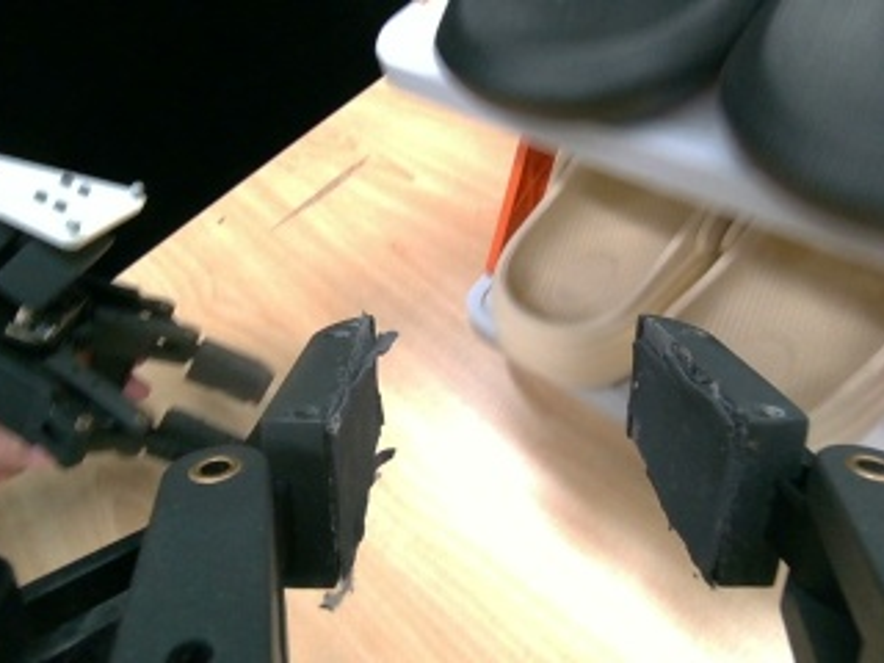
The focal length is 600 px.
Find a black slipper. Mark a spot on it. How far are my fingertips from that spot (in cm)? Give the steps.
Where the fingertips would meet: at (504, 366), depth ≈ 11.2 cm
Black slipper: at (573, 59), depth ≈ 16.5 cm
Ahead = object depth - fingertip depth = 16.5 - 11.2 = 5.3 cm
Right of the fingertips ≈ 2.3 cm
Down from the fingertips ≈ -8.1 cm
Total distance = √(ahead² + right² + down²) = √(5.3² + 2.3² + (-8.1)²) = 9.9 cm
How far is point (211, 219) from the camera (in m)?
0.47
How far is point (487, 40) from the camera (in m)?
0.18
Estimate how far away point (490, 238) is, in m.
0.39
